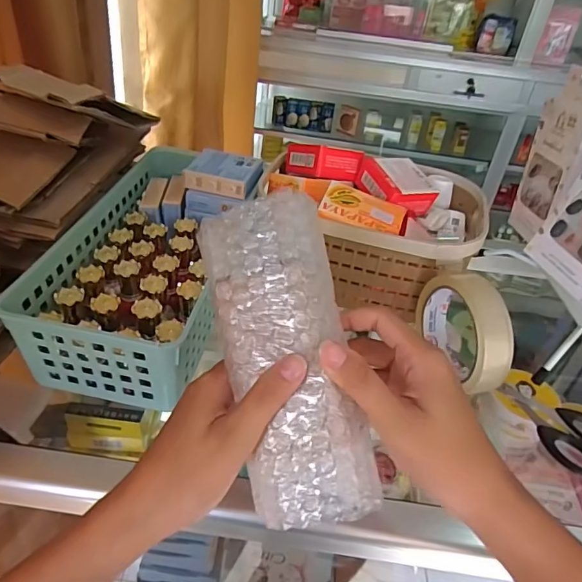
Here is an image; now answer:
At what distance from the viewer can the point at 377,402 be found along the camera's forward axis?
250 mm

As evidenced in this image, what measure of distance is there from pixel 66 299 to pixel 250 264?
188 mm

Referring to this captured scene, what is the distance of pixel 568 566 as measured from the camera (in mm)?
232

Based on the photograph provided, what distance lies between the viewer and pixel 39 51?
0.623 metres

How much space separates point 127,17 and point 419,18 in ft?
4.192

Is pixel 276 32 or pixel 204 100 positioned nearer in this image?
pixel 204 100

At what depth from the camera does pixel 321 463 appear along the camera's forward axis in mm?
250

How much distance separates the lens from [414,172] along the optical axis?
483mm

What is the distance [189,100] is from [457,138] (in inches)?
42.32

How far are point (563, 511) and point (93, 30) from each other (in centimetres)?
89.4

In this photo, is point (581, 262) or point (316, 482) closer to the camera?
point (316, 482)

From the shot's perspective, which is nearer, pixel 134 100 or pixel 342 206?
pixel 342 206

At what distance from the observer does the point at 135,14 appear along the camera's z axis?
920 millimetres

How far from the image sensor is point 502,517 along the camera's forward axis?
0.790ft

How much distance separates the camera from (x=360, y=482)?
0.253 meters

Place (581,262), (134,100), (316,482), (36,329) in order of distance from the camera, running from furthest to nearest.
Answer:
1. (134,100)
2. (581,262)
3. (36,329)
4. (316,482)

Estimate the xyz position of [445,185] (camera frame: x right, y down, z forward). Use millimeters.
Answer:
(163, -111, 516)

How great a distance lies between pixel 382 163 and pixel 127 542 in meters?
0.385

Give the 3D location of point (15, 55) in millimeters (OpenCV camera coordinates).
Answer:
(-375, -321, 646)

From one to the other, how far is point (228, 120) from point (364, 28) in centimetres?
66.8

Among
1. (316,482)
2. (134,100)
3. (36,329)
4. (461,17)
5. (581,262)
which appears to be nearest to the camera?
(316,482)

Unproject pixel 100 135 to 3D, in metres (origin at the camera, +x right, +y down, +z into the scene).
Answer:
(-0.201, -0.164, 0.503)

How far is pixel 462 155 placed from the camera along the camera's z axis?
5.698 ft
